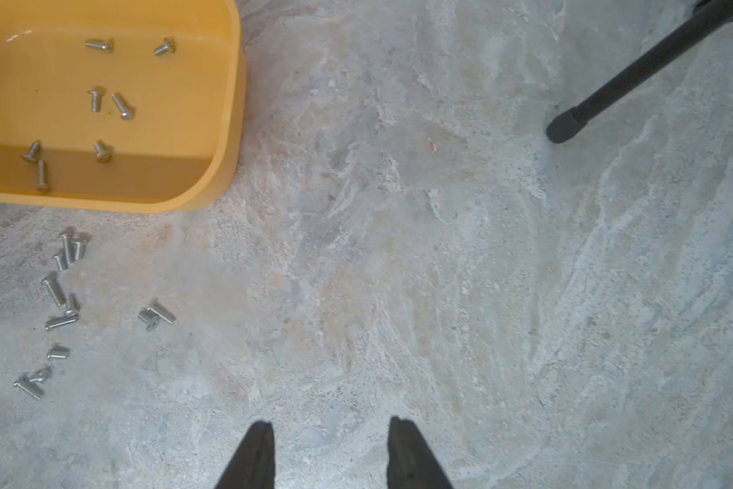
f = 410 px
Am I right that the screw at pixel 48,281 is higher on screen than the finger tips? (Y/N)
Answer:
Y
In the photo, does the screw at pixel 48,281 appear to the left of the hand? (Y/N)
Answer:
Y
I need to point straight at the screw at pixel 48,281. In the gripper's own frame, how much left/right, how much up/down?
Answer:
22.4 centimetres left and 10.4 centimetres down
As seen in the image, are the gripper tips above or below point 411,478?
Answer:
above
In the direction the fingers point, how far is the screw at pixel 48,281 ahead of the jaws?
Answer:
approx. 19.7 centimetres
